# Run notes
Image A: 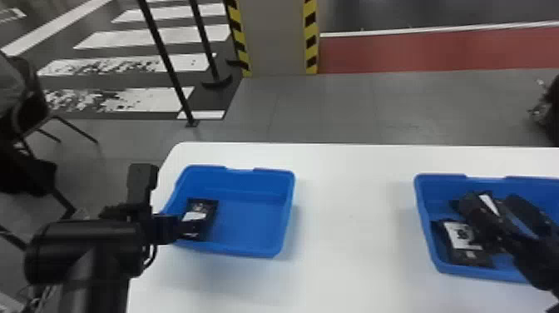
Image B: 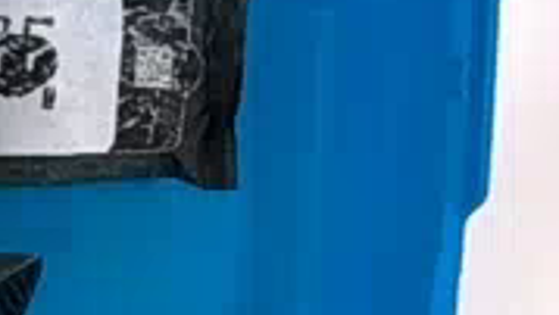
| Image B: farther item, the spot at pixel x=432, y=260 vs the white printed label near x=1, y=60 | the spot at pixel x=432, y=260 |
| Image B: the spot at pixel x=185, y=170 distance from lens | 24 centimeters |
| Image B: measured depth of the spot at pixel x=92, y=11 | 21 centimeters |
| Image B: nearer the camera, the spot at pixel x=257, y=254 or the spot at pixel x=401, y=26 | the spot at pixel x=401, y=26 |
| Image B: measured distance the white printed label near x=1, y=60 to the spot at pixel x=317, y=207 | 15 centimeters |
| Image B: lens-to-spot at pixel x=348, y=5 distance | 29 centimeters |
